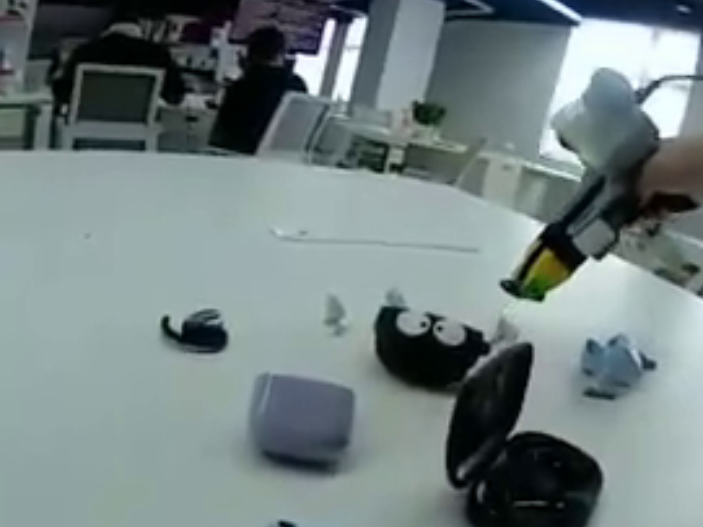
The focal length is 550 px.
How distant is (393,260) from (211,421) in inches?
14.63

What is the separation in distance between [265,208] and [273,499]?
54.4 centimetres

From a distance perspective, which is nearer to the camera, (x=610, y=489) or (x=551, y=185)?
(x=610, y=489)

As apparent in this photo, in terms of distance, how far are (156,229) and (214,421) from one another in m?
0.340

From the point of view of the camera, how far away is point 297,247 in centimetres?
57.6

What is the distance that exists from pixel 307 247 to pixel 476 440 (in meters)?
0.388

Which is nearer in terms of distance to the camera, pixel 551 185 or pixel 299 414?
pixel 299 414

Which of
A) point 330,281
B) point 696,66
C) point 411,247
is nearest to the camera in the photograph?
point 330,281

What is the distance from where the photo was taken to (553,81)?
5600 millimetres

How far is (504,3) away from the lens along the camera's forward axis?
5.868m

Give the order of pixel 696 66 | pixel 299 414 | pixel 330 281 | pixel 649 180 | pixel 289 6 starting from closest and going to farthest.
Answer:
pixel 299 414 → pixel 649 180 → pixel 330 281 → pixel 289 6 → pixel 696 66

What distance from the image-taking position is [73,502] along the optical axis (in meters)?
0.184

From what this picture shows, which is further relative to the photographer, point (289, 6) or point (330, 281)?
point (289, 6)

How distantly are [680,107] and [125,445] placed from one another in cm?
551.9

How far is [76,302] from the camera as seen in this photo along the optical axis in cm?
35.3

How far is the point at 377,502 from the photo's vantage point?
224 mm

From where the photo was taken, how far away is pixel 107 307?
0.355 meters

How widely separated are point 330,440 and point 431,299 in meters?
0.280

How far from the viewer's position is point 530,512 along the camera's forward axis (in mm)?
206

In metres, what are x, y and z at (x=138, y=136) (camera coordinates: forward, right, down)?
(2.525, -1.049, -0.650)

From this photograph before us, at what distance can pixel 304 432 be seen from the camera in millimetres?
237

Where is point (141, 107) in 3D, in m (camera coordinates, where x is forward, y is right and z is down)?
(2.484, -1.028, -0.785)

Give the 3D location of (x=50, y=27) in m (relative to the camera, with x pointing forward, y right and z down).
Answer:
(5.214, -3.453, -2.824)
